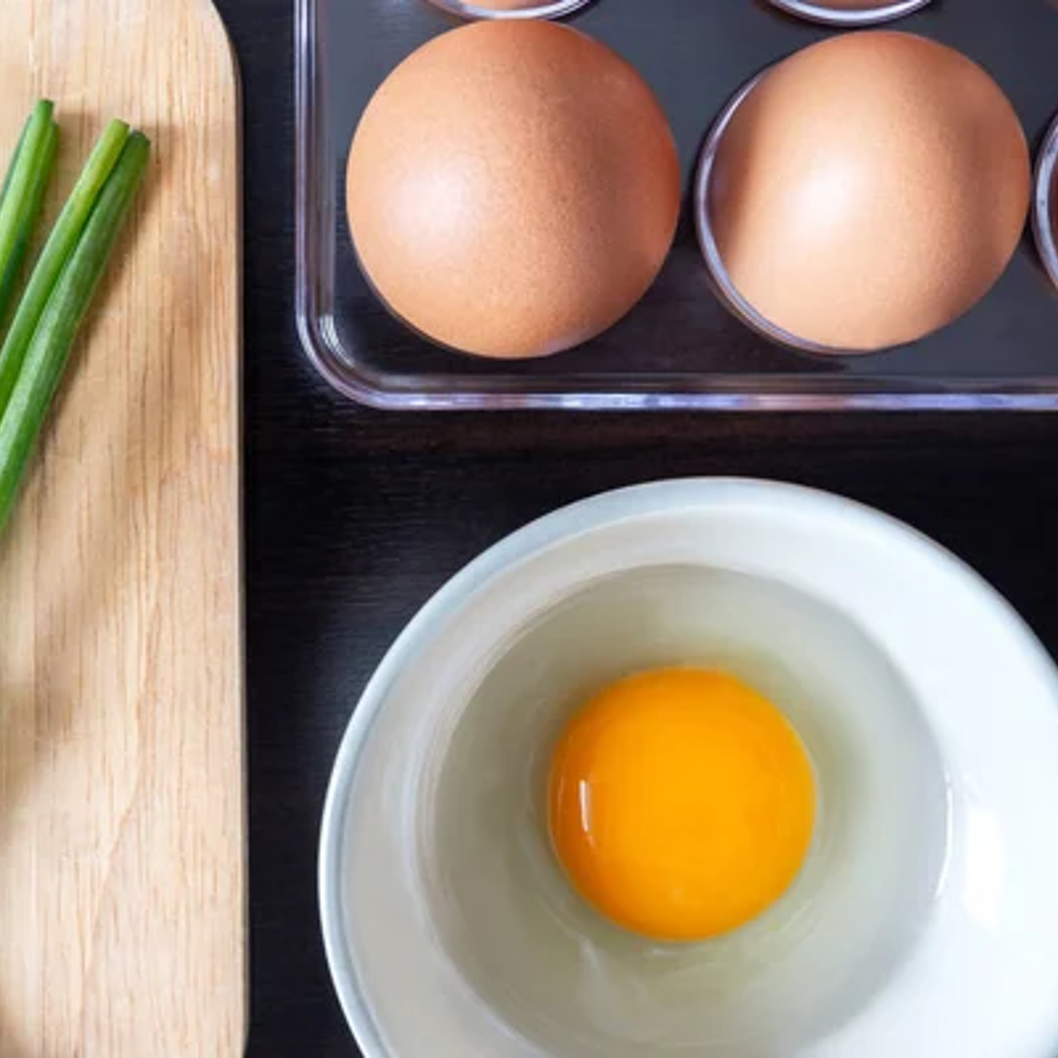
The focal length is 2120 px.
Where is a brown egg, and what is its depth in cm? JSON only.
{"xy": [511, 189], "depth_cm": 27.1}
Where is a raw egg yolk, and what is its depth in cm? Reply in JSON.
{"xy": [681, 802], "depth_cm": 29.9}
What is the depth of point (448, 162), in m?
0.274
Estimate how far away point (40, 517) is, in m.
0.303
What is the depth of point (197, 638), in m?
0.300
